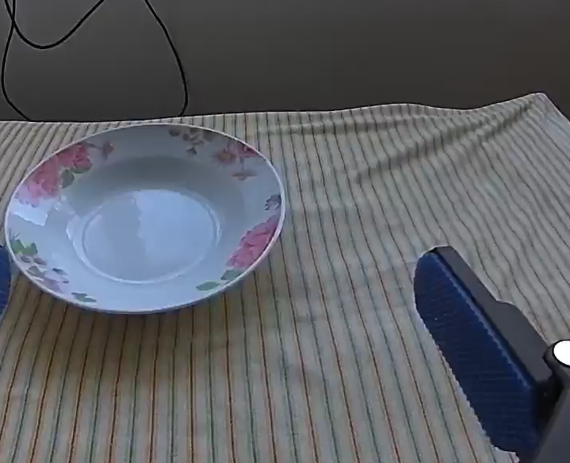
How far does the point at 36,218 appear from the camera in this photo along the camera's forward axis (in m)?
0.29

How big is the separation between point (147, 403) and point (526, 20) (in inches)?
26.81

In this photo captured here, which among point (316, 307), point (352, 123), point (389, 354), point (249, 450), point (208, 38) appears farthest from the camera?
point (208, 38)

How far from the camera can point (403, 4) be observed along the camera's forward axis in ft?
1.88

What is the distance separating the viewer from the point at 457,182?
369 millimetres

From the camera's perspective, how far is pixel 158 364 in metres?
0.24

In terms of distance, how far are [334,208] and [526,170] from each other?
17.3 cm

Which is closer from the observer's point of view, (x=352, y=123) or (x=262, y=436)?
(x=262, y=436)

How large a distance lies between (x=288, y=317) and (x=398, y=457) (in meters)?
0.10

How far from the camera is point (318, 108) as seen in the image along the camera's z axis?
2.179ft

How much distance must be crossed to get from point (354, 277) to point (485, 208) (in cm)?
12.4

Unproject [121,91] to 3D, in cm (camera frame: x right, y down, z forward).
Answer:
(-21.9, -18.5, 61.0)

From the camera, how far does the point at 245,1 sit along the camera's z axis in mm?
550

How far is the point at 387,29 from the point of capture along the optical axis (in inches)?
23.44

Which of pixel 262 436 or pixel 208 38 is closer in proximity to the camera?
pixel 262 436

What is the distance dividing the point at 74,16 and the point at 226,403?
1.700 feet

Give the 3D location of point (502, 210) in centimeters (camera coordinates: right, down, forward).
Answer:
(16.3, -0.8, 34.3)

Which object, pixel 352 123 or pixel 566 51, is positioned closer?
pixel 352 123

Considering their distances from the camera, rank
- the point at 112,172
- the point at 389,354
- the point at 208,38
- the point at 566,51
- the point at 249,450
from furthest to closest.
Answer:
the point at 566,51 → the point at 208,38 → the point at 112,172 → the point at 389,354 → the point at 249,450

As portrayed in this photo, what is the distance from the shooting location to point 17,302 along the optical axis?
0.26m

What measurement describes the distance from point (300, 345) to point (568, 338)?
164 millimetres

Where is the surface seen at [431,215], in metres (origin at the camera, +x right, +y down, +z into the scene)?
(0.105, -0.008, 0.341)

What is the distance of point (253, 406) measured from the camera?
0.23m
